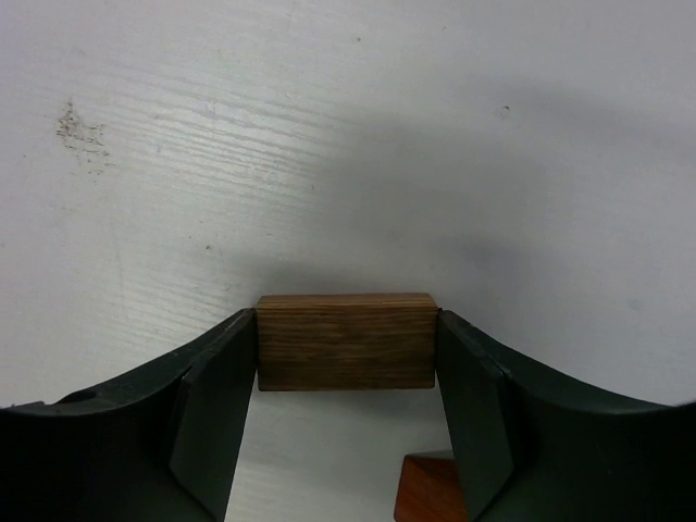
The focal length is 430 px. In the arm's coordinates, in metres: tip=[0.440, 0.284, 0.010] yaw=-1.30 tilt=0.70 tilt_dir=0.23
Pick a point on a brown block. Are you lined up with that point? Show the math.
Brown block: at (320, 342)
Where the gripper would land, going straight down: (344, 319)
Offset right in the picture ≈ -0.008 m
Offset up in the picture ≈ -0.004 m
Picture right, in the arm's axes = (cos(yaw), sin(yaw)) = (cos(-1.30), sin(-1.30)) = (0.267, -0.964)
Picture up, in the arm's axes = (-sin(yaw), cos(yaw)) = (0.964, 0.267)
Move = offset right × picture right + offset up × picture up = -0.008 × (0.267, -0.964) + (-0.004) × (0.964, 0.267) = (-0.006, 0.007) m
New position = tip + move = (0.440, 0.284) + (-0.006, 0.007) = (0.434, 0.291) m
Distance to move = √((-0.006)² + 0.007²) = 0.009 m
Lined up (within 0.02 m)? 0.009 < 0.02, so yes
